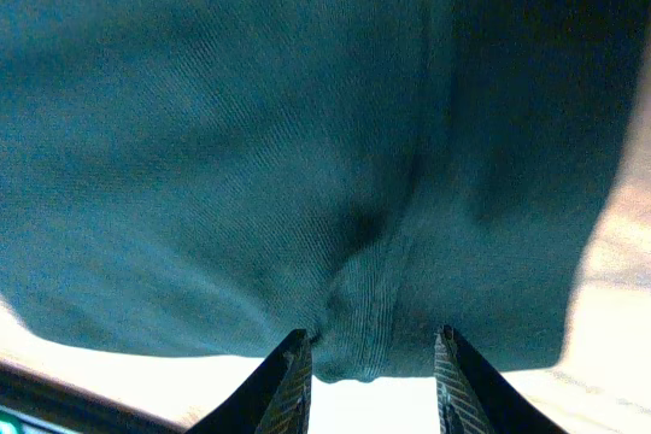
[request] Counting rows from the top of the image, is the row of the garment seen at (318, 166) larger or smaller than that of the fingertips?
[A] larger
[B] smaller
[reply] B
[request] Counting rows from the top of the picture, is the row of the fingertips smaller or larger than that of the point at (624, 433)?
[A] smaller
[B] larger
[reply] A
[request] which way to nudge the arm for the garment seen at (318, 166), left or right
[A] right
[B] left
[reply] B
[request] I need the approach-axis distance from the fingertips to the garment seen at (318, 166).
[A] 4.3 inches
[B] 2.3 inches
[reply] B
